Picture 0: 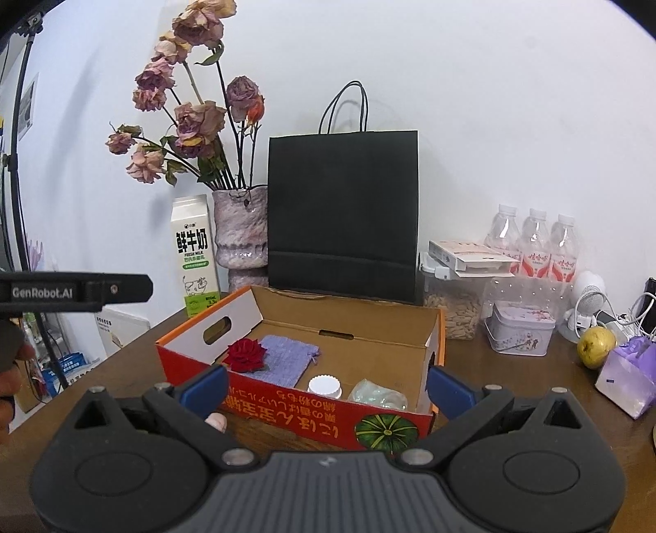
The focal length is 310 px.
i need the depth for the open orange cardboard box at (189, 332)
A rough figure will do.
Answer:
386 mm
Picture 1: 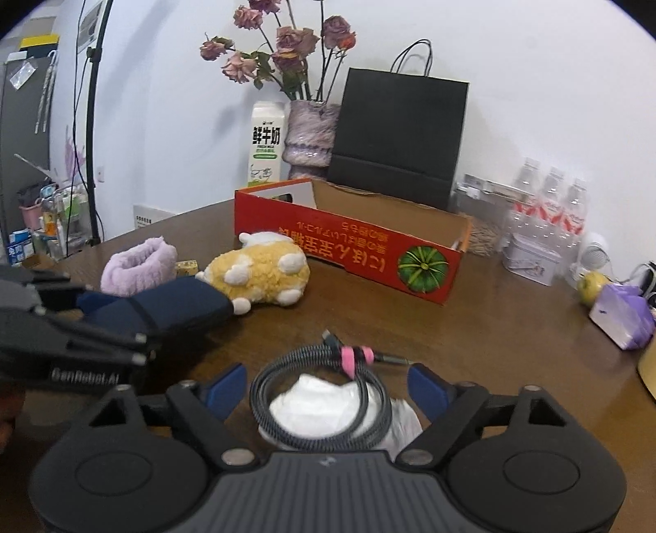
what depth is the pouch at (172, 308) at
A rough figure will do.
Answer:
199 mm
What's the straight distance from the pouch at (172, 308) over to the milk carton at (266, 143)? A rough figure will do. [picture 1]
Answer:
511 mm
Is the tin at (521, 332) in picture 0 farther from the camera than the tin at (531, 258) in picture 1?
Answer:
Nope
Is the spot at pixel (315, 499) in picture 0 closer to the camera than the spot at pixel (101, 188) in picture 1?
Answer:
Yep
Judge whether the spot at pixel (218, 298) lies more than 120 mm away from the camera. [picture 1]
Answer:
Yep
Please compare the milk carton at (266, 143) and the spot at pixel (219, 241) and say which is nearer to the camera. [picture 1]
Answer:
The spot at pixel (219, 241)
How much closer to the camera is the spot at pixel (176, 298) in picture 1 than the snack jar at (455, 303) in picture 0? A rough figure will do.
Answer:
246 mm
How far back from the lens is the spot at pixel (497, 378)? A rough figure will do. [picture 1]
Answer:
243 mm
